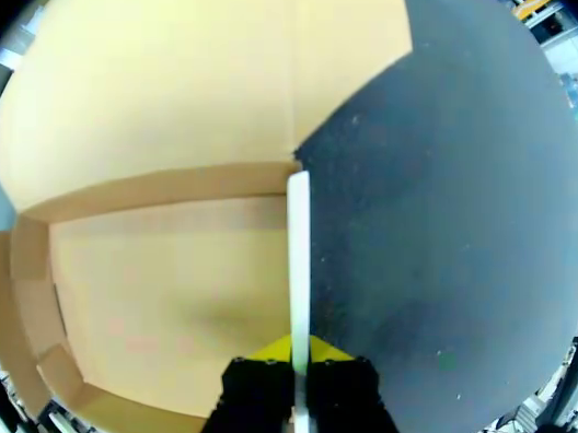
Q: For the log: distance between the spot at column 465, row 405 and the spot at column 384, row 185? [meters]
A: 0.198 m
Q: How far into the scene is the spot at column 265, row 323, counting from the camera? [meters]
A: 0.102 m
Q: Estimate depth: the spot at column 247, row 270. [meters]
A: 0.103 m
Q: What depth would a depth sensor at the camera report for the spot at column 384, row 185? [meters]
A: 0.105 m
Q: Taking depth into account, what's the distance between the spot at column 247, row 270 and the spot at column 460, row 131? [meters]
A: 0.148 m
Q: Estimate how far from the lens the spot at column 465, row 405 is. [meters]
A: 0.097 m
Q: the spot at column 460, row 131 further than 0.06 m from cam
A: Yes
